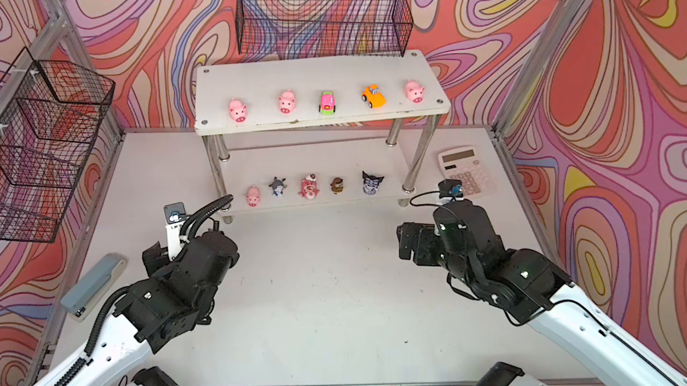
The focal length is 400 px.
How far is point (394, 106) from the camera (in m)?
0.790
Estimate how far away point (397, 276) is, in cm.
93.9
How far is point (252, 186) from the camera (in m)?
0.998
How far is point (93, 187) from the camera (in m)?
1.144
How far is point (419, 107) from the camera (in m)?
0.785
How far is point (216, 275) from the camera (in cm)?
57.5
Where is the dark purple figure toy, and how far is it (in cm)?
(371, 182), 96.2 cm
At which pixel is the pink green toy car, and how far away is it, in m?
(327, 106), 0.749 m
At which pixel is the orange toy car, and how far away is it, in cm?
(375, 100), 77.5 cm
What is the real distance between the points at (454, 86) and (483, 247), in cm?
73.7
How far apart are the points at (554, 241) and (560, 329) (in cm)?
66.8
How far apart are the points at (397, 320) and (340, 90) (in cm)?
51.0
